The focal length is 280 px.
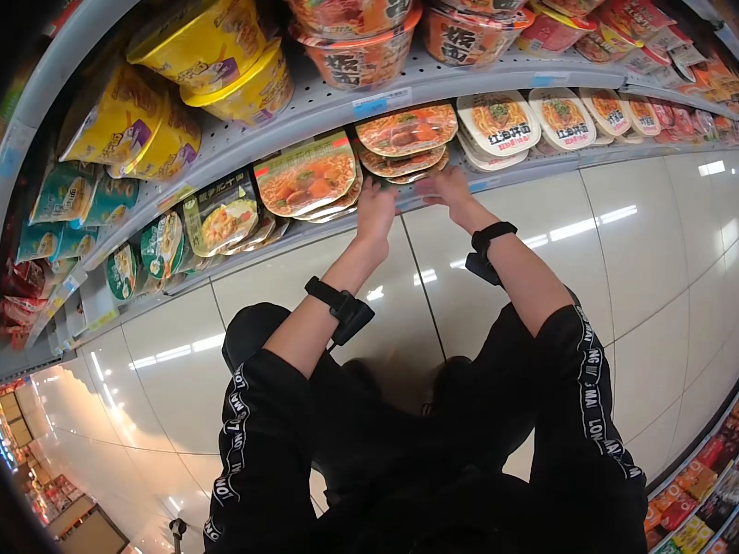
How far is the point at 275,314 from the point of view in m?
0.40

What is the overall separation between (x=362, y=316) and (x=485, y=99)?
17.18 inches

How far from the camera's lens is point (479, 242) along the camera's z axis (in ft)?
1.29

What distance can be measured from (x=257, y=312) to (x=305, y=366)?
4.73 inches

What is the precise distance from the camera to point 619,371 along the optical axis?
26.08 inches

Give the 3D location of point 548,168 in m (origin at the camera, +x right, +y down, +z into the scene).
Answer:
(0.447, -0.278, 0.571)

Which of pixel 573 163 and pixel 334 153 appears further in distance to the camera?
pixel 573 163

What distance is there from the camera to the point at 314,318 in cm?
33.4

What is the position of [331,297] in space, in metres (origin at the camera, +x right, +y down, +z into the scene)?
(-0.047, 0.025, 0.346)

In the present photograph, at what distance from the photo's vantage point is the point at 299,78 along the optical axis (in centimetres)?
31.2

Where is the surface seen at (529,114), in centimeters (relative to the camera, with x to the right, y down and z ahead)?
(29.5, -31.0, 40.5)

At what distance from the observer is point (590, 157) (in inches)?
21.32

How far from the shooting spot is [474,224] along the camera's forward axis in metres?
0.40

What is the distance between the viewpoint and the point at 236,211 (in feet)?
1.33

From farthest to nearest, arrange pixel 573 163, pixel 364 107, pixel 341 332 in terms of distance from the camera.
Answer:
pixel 573 163 > pixel 341 332 > pixel 364 107

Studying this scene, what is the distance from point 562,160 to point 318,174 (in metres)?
0.60

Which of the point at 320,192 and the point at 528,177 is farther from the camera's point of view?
the point at 528,177

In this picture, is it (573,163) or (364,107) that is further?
(573,163)

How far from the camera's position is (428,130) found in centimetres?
36.8

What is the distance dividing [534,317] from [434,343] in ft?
1.47

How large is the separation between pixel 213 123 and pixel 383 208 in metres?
0.29

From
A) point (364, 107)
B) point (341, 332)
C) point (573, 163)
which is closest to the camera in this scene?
point (364, 107)

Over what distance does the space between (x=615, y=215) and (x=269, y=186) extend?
4938 millimetres
